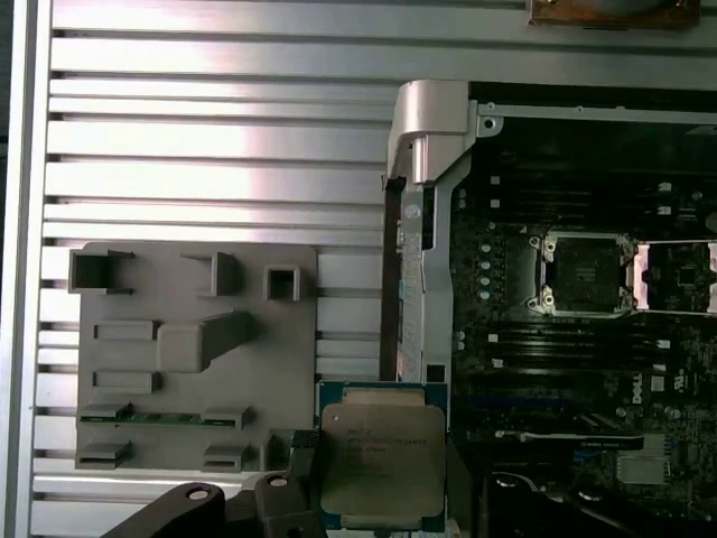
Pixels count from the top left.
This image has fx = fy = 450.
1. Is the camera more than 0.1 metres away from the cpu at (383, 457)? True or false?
true
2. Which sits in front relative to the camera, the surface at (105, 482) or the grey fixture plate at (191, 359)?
the grey fixture plate at (191, 359)
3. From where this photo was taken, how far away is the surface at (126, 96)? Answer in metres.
~0.421 metres
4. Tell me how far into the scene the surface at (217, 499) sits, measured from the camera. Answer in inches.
~4.0 inches
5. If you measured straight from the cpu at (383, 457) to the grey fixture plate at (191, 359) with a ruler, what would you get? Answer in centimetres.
~16.1 centimetres
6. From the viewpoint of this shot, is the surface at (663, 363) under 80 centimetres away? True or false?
true
